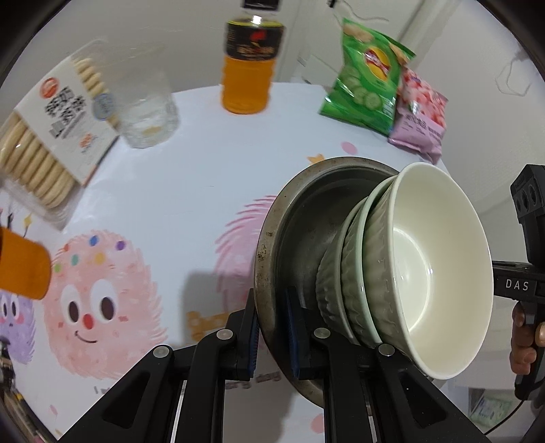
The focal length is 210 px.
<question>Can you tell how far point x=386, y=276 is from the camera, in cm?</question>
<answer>Close to 7.2 cm.</answer>
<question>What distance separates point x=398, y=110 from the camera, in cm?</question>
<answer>The camera is 26.9 cm from point x=398, y=110.</answer>
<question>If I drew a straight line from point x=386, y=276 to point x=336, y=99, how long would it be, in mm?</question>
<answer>About 287 mm.</answer>
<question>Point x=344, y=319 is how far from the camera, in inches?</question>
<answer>That's 3.8 in.</answer>
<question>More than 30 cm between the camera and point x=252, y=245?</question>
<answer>no</answer>
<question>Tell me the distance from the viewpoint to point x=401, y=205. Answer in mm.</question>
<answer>Roughly 121 mm.</answer>
